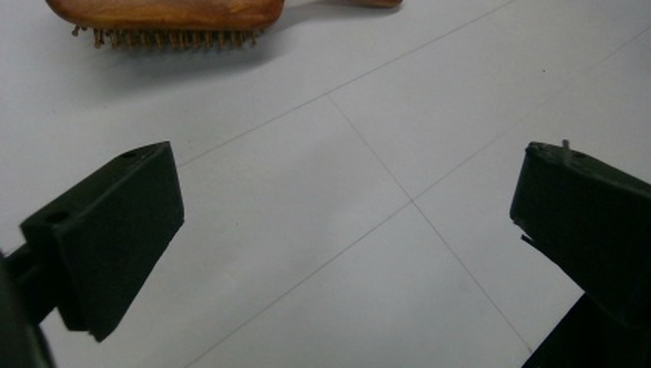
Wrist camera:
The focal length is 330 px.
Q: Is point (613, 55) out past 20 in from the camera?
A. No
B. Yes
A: A
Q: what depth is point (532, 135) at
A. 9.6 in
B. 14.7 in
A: A
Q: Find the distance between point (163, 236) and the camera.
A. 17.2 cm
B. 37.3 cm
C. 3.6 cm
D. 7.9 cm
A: D
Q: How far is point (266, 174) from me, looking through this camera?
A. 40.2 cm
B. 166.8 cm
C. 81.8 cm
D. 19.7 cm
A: D
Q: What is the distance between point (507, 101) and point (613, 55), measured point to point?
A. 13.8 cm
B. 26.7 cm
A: A
